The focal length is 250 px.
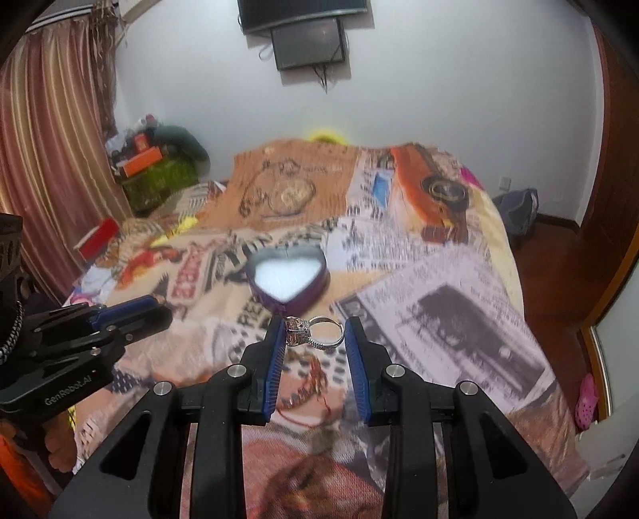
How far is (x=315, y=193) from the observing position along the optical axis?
0.613 m

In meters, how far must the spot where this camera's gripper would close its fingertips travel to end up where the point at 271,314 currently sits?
0.163

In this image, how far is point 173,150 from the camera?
4.514 ft

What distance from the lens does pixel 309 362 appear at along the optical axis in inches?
8.85

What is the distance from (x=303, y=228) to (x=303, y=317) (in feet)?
0.582

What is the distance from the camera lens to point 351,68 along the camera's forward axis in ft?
3.404

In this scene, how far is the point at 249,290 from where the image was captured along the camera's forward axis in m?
0.313

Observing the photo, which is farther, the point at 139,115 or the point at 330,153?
the point at 139,115

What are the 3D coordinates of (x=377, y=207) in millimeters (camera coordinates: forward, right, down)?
(526, 147, -125)

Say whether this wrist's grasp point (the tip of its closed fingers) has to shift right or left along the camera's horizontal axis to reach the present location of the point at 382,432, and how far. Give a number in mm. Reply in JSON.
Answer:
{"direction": "right", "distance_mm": 51}

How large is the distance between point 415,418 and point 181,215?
1.160 m

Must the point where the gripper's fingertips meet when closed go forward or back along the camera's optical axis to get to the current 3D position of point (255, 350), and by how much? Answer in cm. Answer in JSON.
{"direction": "back", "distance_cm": 3.5}

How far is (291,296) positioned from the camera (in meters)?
0.260

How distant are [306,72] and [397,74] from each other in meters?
0.520

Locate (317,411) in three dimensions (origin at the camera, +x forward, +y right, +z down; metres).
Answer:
(0.181, 0.005, 0.124)

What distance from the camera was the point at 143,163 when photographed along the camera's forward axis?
1.222m

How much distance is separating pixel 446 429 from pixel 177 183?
6.060 ft

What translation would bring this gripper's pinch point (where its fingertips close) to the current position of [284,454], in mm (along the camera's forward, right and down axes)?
(12, -20, 103)

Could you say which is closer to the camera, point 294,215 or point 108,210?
point 294,215

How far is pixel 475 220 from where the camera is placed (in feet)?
1.691

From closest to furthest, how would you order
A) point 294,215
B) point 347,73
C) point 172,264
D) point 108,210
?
point 172,264, point 294,215, point 347,73, point 108,210

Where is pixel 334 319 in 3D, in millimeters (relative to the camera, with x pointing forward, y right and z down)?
(263, 25, 61)

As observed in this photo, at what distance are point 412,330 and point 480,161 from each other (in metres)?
1.504

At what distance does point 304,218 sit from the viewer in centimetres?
57.0

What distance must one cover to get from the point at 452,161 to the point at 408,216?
0.319 m

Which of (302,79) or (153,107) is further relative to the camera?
(153,107)

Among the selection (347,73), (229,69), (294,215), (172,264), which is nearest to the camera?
(172,264)
